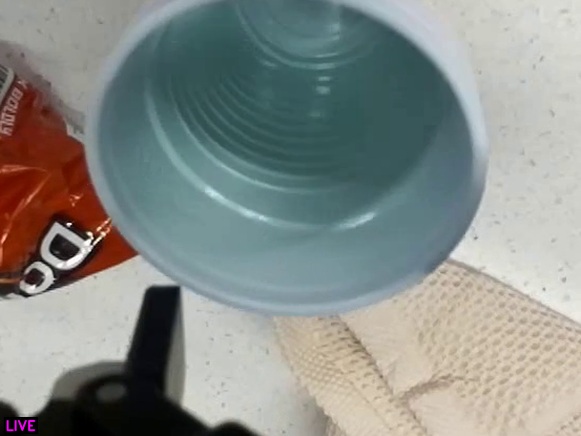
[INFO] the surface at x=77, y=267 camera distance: 12.8 inches
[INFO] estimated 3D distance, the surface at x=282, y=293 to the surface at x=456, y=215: 2.0 inches
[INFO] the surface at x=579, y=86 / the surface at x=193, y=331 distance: 8.5 inches
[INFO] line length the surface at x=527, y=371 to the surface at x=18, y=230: 8.9 inches
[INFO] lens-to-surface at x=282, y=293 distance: 8.2 inches
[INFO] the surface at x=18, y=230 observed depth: 11.8 inches
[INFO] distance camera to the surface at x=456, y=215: 7.7 inches
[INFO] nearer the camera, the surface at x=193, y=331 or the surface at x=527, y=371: the surface at x=527, y=371
